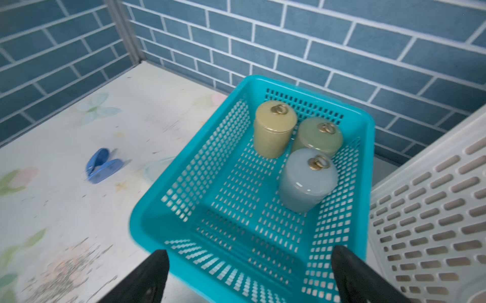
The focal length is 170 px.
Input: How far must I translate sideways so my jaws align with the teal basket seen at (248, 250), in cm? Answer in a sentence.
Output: The sideways correction needed to align the end effector with the teal basket seen at (248, 250) is 0.6cm right.
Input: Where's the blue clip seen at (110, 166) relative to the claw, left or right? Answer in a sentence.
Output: To line up with the blue clip seen at (110, 166), the gripper must shift left.
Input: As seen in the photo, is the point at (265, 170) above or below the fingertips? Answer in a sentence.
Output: In the photo, the point at (265, 170) is above the fingertips.
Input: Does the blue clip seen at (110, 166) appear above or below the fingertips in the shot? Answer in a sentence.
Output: The blue clip seen at (110, 166) appears above the fingertips in the shot.
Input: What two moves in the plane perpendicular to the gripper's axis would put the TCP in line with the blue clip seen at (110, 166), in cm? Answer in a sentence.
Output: In the gripper's frame, pointing the fingers straight at the blue clip seen at (110, 166) calls for a shift of 26.9cm left and 8.2cm down.
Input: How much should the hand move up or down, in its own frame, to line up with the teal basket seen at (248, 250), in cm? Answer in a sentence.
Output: In the tool frame, the vertical correction needed to align with the teal basket seen at (248, 250) is 16.9cm down.
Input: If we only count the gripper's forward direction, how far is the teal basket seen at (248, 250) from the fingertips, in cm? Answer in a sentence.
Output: The approach depth from the fingertips to the teal basket seen at (248, 250) is about 12.4cm.
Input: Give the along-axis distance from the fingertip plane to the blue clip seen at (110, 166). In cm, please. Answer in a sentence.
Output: Along the tool axis, the blue clip seen at (110, 166) sits beyond the tool tip by 22.9cm.
